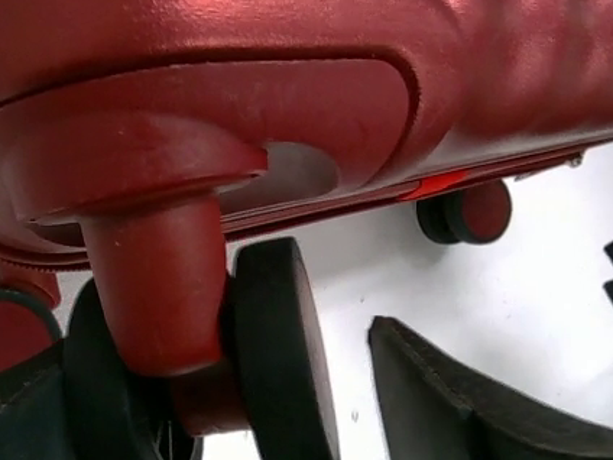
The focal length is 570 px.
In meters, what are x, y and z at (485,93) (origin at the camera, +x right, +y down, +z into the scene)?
(0.034, -0.026, 0.112)

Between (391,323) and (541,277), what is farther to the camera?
(541,277)

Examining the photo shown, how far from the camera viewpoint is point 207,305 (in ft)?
0.283

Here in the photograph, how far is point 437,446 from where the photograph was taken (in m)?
0.091

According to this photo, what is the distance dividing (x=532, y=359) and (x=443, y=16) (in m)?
0.493

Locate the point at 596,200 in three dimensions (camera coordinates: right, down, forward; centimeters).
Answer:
(30.2, -3.0, 61.0)

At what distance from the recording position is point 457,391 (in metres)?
0.093

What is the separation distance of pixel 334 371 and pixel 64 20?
1.153 ft

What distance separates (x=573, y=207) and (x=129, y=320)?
1.902ft

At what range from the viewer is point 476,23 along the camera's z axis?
0.103 m

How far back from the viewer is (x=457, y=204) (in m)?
0.415

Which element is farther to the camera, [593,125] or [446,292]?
[446,292]

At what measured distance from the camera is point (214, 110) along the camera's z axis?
7.7 cm

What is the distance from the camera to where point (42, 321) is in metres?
0.240

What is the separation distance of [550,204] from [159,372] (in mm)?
540

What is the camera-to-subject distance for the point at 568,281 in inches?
22.42

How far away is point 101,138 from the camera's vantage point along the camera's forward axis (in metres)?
0.072

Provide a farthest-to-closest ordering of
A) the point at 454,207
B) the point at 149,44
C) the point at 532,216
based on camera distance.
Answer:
1. the point at 532,216
2. the point at 454,207
3. the point at 149,44

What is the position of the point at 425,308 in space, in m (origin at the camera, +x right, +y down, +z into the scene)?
(0.093, 0.063, 0.449)

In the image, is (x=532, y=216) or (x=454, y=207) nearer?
(x=454, y=207)

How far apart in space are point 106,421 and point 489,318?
17.65 inches

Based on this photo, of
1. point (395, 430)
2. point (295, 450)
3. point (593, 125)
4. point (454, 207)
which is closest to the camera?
point (295, 450)

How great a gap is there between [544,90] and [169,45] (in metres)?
0.087
